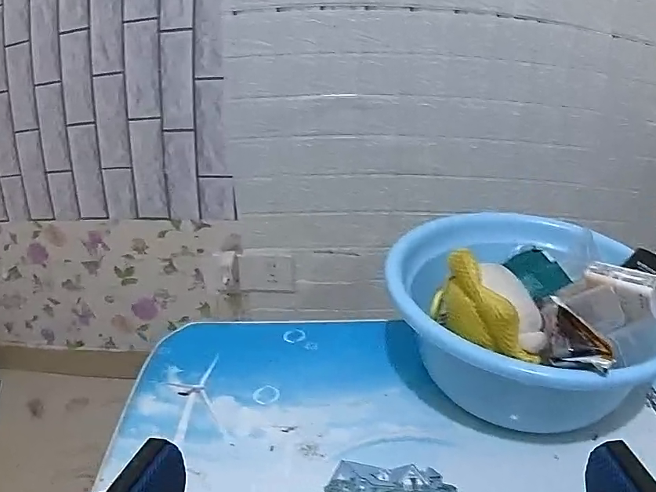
Would you mind estimating how wide the yellow soft toy is? Use centimeters. Answer: 6.8
